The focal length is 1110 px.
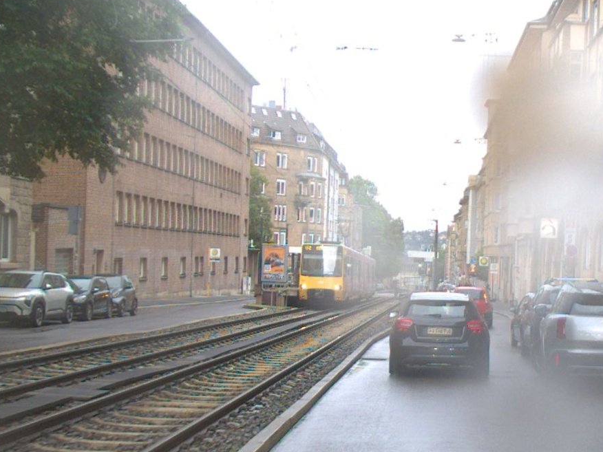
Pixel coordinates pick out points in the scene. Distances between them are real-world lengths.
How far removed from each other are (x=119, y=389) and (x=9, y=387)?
6.02ft

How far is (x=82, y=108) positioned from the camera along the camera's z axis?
24658mm

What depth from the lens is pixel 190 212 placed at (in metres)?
76.9

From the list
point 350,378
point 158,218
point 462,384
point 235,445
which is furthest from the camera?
point 158,218

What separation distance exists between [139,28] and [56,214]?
1046 inches

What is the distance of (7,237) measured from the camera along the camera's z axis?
45.3m

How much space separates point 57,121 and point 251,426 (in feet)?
57.1

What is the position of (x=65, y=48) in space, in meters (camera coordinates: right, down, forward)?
(-4.96, -3.58, 24.82)

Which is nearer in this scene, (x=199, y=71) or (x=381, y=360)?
(x=381, y=360)

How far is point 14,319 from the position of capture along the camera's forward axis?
109 ft

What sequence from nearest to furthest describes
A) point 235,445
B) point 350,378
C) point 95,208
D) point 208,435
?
point 235,445, point 208,435, point 350,378, point 95,208

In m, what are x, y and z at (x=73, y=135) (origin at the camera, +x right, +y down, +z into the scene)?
(-4.82, -1.83, 24.87)

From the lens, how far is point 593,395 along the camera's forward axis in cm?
1578

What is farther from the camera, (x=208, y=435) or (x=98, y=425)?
(x=98, y=425)

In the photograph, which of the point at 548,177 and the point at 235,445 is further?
the point at 548,177

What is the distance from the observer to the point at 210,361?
22.1 m

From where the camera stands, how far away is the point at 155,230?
66690mm

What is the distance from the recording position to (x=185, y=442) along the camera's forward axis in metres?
10.6

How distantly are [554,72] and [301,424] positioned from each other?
54878mm

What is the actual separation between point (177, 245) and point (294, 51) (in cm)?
5205

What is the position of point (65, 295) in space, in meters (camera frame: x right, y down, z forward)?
(-7.29, 2.10, 36.00)

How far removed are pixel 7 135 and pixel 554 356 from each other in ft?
44.3

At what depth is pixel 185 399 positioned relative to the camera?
1553 cm
